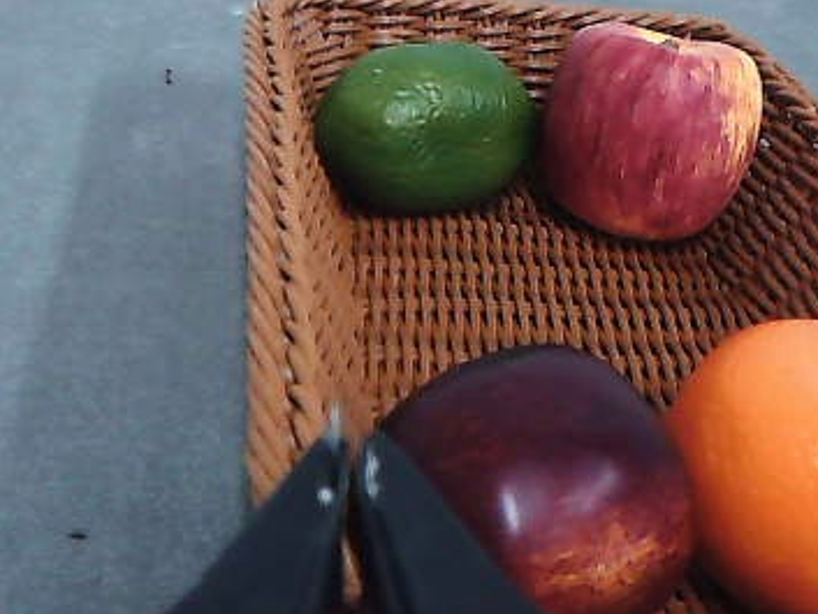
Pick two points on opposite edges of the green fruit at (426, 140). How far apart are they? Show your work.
True size: about 5.8 cm
Edges: (426, 42), (426, 214)
Size in pixels = 214 - 42 = 172 px
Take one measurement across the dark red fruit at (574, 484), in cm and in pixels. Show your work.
True size: about 5.8 cm
Edges: (469, 362), (668, 594)
Size in pixels = sqrt((668 - 469)^2 + (594 - 362)^2) = 306 px
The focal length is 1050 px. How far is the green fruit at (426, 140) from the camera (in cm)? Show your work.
Depth = focal length * true size / size in pixels = 1050 * 5.8 / 172 = 35.4 cm
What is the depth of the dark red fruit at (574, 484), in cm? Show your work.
Depth = focal length * true size / size in pixels = 1050 * 5.8 / 306 = 19.9 cm
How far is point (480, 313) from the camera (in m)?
0.329
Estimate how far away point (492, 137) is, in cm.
35.0
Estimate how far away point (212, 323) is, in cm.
32.6
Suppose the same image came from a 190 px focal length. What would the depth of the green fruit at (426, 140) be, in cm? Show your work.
Depth = focal length * true size / size in pixels = 190 * 5.8 / 172 = 6.4 cm
